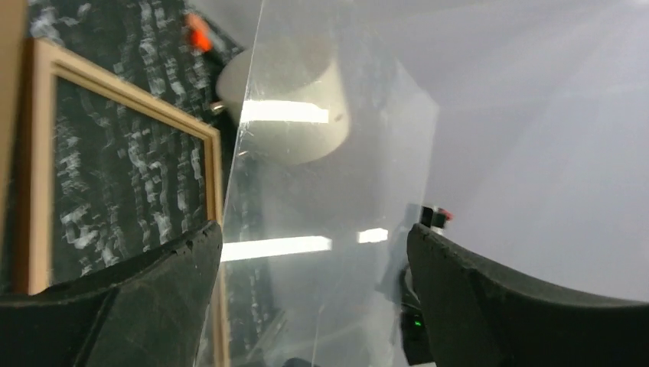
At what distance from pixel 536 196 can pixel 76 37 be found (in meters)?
0.887

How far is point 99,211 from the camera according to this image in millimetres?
369

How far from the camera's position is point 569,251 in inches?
29.14

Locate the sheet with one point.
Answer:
(329,191)

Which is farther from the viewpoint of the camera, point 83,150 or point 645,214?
point 645,214

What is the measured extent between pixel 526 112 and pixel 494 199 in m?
0.215

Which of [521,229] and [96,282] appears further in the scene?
[521,229]

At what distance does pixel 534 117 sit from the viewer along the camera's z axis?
75.3 centimetres

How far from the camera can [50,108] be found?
0.307 m

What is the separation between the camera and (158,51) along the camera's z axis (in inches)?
19.82

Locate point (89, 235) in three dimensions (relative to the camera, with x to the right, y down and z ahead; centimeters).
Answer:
(-24.8, 5.3, 35.4)

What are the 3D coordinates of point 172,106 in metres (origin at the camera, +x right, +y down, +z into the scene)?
(-0.232, -0.127, 0.522)

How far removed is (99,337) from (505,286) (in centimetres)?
8.8

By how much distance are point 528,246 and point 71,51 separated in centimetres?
90.7

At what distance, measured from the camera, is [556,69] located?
0.737 m

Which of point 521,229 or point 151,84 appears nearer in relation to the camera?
point 151,84

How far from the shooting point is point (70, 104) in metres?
0.347

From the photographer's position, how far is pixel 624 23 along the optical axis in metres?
0.700
